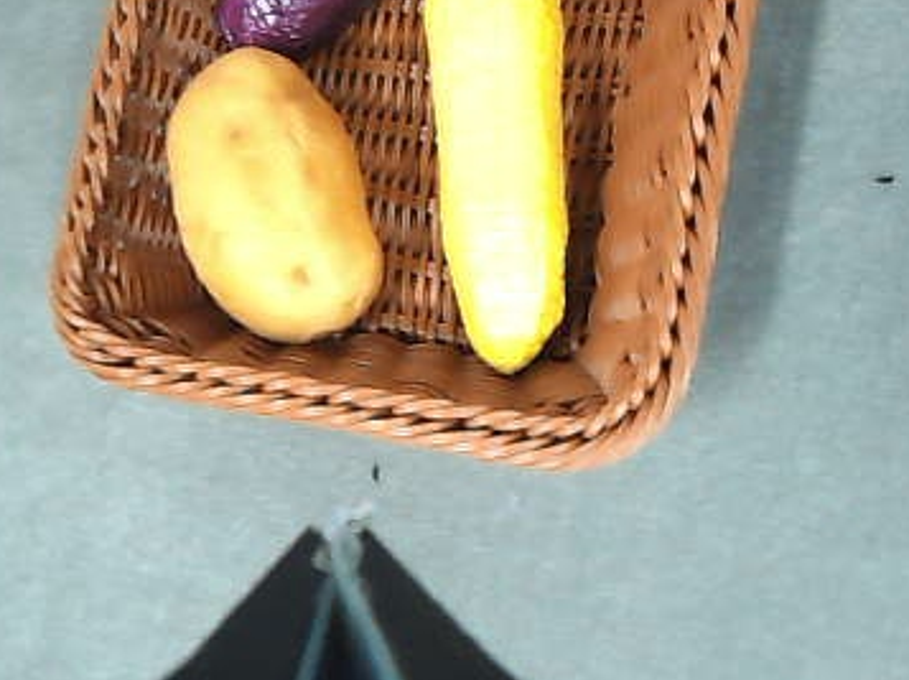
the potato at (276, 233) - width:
6 centimeters
